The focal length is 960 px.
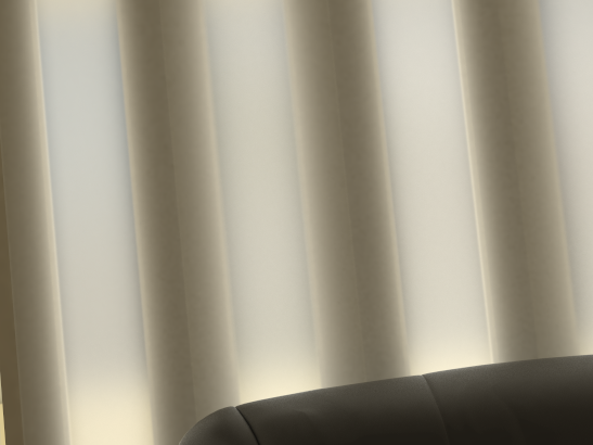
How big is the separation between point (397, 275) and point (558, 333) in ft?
1.78

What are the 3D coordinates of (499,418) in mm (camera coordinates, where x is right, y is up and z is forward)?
(555, -537, 2716)

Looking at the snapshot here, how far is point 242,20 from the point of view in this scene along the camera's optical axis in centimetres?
311

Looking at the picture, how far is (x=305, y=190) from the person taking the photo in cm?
310

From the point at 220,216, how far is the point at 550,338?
1.12m

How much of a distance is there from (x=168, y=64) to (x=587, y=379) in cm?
158

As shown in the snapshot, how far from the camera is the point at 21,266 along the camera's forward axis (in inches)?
120

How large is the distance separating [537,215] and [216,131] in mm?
1063

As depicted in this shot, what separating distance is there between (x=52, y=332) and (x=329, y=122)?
1116mm

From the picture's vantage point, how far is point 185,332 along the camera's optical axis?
3.07 m

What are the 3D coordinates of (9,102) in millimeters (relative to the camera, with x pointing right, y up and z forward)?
(-933, 389, 3056)

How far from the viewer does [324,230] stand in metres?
3.10

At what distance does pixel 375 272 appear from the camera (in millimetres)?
3109

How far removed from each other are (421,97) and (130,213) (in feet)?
3.32

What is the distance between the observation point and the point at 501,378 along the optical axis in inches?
111

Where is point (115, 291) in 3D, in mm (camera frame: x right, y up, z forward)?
(-580, -221, 3059)

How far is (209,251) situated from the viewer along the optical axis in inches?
121

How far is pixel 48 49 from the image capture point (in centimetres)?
307
